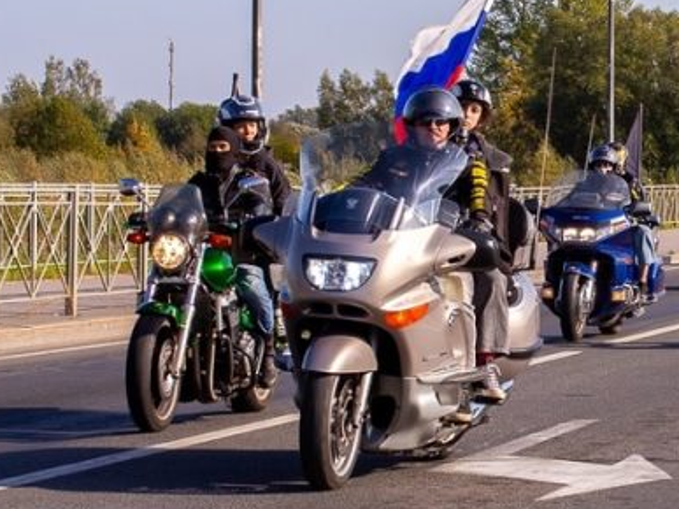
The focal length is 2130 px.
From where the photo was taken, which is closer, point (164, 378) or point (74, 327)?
point (164, 378)

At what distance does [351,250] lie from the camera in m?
9.48

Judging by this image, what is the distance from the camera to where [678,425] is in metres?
12.7

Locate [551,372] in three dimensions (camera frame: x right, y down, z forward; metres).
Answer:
(1.60, 0.89, 16.02)

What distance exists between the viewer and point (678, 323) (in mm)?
21962

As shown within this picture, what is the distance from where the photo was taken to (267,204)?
12.5 m

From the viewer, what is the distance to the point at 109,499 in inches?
383

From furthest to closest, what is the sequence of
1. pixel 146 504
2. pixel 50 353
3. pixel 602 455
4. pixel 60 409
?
pixel 50 353 → pixel 60 409 → pixel 602 455 → pixel 146 504

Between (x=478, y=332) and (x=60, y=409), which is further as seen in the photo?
(x=60, y=409)

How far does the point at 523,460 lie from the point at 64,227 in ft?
44.0

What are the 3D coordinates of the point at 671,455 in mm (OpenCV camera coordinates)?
(1773, 1077, 11315)

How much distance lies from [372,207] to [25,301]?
13.9 m

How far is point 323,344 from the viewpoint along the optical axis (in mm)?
9480

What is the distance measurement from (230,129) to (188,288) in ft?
4.40

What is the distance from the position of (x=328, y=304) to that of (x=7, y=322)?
11.8m

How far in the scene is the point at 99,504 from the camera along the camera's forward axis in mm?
9570

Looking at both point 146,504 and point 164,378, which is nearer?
point 146,504

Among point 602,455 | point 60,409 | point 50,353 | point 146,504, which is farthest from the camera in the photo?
point 50,353

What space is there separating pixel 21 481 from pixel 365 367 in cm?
189

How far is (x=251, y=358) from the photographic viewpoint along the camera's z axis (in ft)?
41.7

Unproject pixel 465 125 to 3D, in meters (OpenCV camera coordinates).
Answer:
(0.66, -0.67, 11.13)

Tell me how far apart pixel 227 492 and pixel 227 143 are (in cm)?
332

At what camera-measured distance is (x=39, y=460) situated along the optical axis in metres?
11.1
